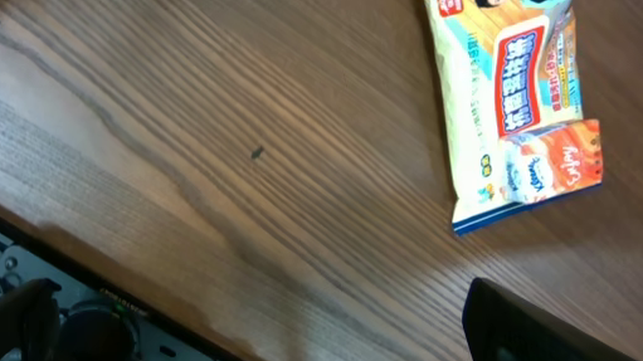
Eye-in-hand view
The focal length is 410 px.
The colourful snack packet @ (553, 155) measures five centimetres across.
Lengthwise, the colourful snack packet @ (553, 155) comes in at around seven centimetres.
